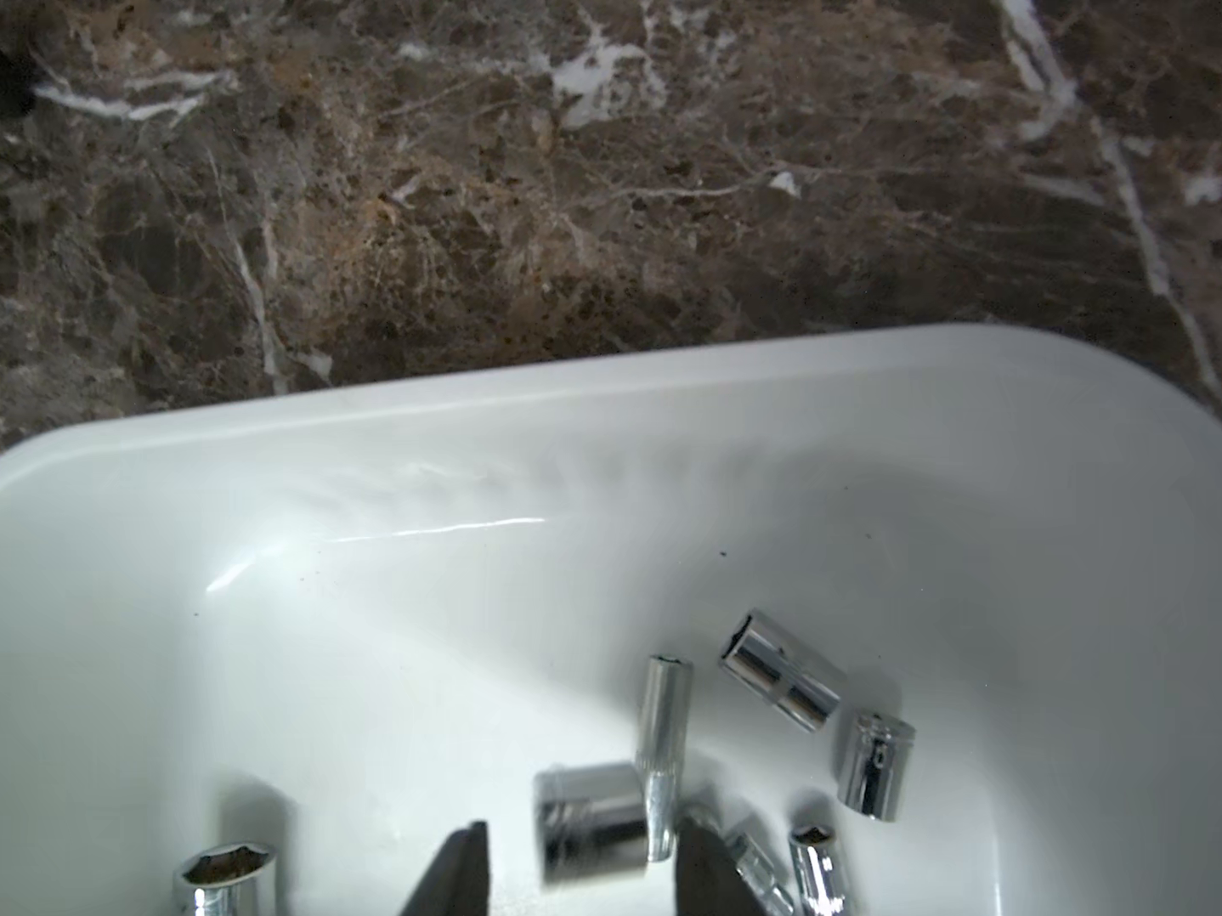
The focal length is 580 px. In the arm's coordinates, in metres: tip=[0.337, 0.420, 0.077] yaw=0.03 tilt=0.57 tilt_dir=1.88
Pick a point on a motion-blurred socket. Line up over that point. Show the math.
Motion-blurred socket: at (588, 794)
Where the gripper would land: (614, 749)
Offset right in the picture ≈ -0.006 m
Offset up in the picture ≈ -0.011 m
Picture right, in the arm's axes = (cos(yaw), sin(yaw)) = (cos(0.03), sin(0.03)) = (1.000, 0.030)
Picture up, in the arm's axes = (-sin(yaw), cos(yaw)) = (-0.030, 1.000)
Move = offset right × picture right + offset up × picture up = -0.006 × (1.000, 0.030) + (-0.011) × (-0.030, 1.000) = (-0.006, -0.011) m
Goal = tip + move = (0.337, 0.420) + (-0.006, -0.011) = (0.331, 0.409) m
Distance to move = √((-0.006)² + (-0.011)²) = 0.013 m
Lined up already (within 0.02 m)? 0.013 < 0.02, so yes
